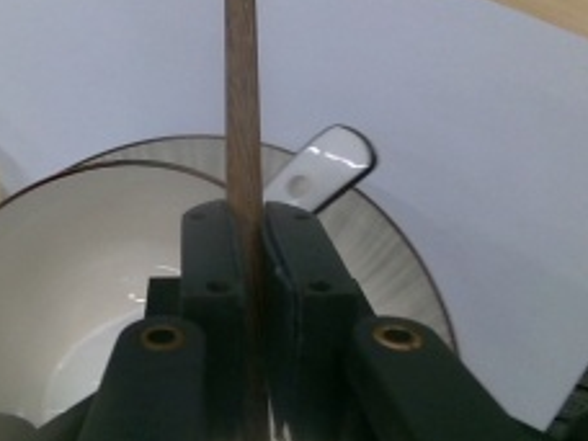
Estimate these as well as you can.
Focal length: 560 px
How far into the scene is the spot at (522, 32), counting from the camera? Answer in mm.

Close to 279mm.

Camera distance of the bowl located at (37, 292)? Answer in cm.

Roughly 17.5cm from the viewpoint.

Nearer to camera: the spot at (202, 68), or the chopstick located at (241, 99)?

The nearer one is the chopstick located at (241, 99).

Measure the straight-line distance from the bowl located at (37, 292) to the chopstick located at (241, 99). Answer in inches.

approx 4.2in

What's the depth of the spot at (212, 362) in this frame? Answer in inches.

Maybe 3.1in.

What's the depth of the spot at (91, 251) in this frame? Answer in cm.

About 18.0cm from the camera.

